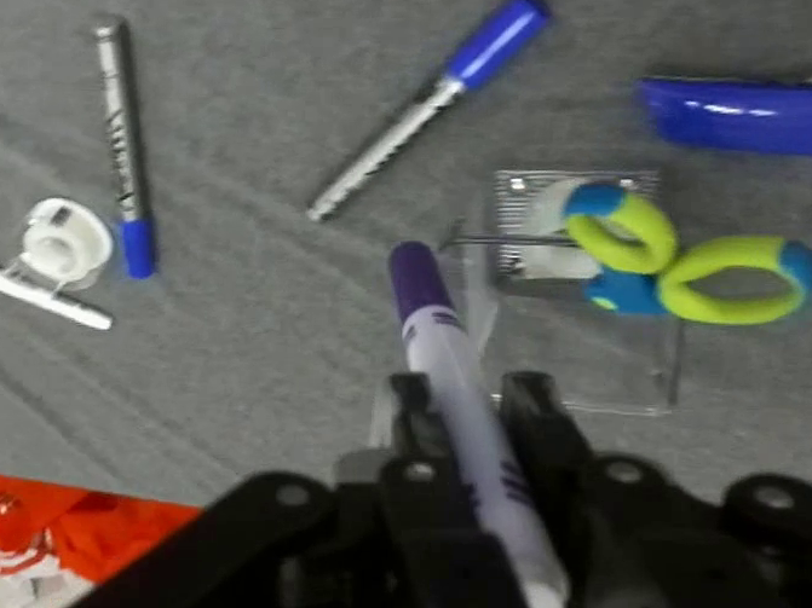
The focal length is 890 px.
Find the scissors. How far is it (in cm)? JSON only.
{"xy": [644, 287], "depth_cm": 35.3}
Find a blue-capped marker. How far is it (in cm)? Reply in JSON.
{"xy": [520, 18], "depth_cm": 37.8}
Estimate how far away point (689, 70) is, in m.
0.38
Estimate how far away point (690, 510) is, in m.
0.12
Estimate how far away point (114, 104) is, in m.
0.48
